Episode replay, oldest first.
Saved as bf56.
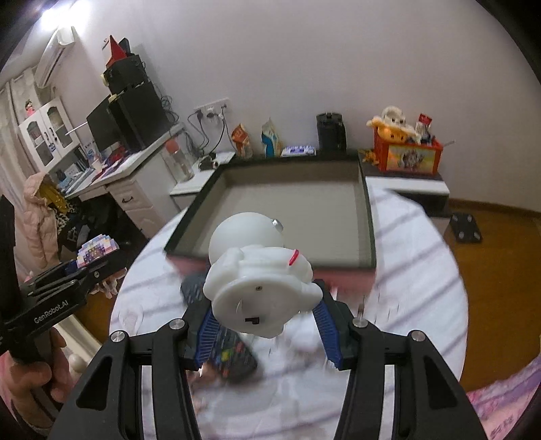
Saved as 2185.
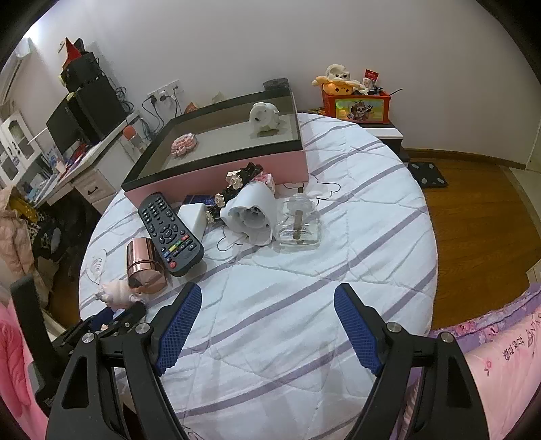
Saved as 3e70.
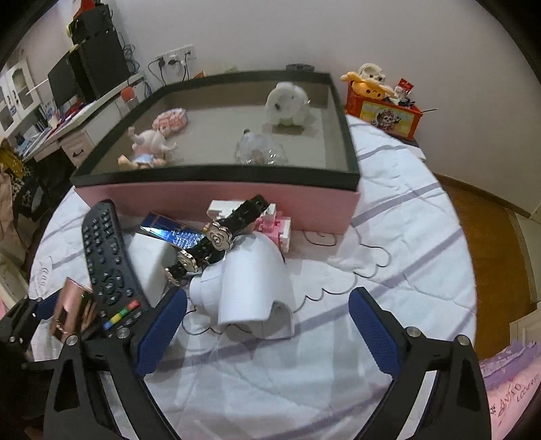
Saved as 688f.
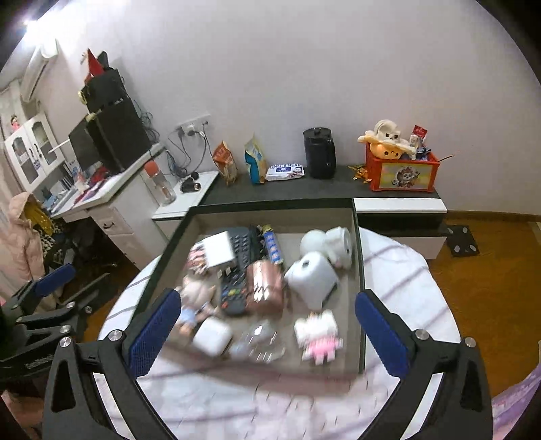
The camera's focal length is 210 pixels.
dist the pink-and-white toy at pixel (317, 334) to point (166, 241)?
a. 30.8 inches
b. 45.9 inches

b

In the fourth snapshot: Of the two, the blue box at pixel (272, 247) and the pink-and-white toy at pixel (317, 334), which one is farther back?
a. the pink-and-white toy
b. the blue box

b

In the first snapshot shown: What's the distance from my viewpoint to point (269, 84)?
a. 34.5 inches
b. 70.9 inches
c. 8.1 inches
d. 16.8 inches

a

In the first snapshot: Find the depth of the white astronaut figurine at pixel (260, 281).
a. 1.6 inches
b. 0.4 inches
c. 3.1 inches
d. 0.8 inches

c

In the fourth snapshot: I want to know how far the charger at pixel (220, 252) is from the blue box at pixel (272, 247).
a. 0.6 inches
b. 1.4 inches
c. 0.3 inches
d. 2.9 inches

d

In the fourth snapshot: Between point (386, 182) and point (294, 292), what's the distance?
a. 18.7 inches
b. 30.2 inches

b

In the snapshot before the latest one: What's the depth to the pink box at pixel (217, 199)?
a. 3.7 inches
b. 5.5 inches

b

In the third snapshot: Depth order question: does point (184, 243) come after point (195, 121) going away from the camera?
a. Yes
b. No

b

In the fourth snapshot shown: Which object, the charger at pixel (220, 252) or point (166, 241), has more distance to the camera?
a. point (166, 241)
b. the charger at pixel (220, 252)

a

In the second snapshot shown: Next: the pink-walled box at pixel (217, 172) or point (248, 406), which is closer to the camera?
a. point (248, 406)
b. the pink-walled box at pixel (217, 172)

a

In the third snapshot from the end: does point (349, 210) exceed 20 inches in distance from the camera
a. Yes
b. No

b

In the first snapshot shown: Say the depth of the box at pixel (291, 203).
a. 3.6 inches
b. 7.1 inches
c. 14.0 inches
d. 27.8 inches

c

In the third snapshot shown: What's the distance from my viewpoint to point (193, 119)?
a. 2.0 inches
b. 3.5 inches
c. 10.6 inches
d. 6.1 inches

c

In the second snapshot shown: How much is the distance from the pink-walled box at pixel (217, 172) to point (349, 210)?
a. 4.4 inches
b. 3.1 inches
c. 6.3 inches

c

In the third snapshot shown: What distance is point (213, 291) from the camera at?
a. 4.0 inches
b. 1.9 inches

a

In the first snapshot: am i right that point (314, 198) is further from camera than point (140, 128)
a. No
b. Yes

a

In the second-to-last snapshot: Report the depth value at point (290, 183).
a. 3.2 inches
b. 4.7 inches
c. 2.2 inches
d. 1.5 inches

b

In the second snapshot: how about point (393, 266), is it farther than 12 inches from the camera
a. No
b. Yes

a

